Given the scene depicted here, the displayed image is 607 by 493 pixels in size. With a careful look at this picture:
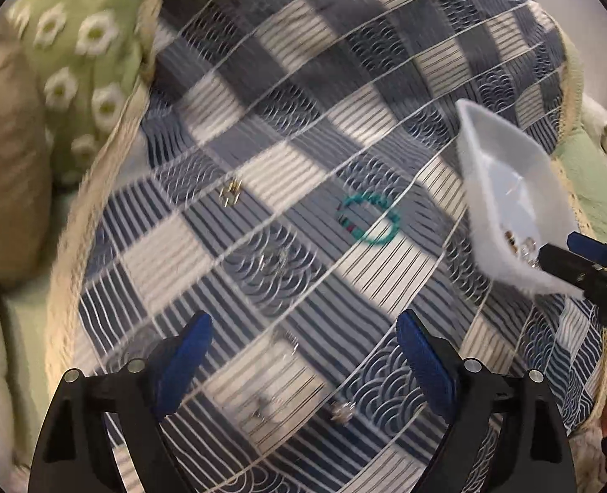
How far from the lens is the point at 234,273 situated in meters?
0.212

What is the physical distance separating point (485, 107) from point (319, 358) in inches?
16.66

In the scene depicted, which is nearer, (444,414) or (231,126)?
(444,414)

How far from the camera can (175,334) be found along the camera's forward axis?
18.2 cm

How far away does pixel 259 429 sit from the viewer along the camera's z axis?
6.11 inches

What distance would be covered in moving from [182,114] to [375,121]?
259 millimetres

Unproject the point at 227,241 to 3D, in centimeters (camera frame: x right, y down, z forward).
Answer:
(-6.8, -0.4, 22.5)

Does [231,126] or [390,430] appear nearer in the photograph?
[390,430]

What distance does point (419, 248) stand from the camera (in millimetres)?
236

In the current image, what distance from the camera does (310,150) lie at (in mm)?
287

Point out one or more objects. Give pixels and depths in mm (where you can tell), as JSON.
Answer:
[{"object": "tray", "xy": [506, 162], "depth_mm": 319}, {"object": "teal bead bracelet", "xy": [371, 221]}, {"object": "green flowered cushion", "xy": [81, 50]}, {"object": "brown cushion", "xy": [6, 183]}]

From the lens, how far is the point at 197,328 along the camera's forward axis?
0.094 metres

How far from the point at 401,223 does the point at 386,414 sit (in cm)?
18.2

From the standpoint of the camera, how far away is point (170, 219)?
23.1 cm

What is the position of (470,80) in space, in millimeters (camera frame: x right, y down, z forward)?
(246, -243, 255)

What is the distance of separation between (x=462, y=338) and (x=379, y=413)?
4.09 inches

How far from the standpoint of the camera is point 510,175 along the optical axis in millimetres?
314

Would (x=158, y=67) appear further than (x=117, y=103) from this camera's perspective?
Yes
